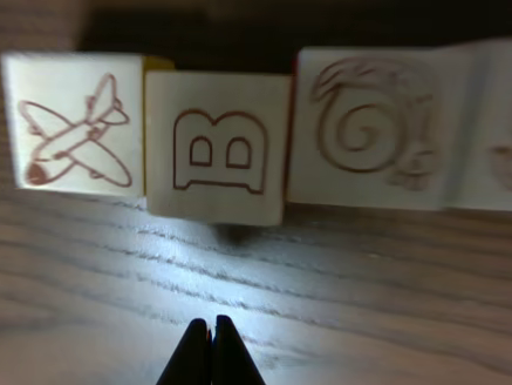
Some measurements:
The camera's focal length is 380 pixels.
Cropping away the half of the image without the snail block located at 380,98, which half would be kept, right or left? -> Right.
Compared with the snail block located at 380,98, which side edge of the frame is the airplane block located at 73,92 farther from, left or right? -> Right.
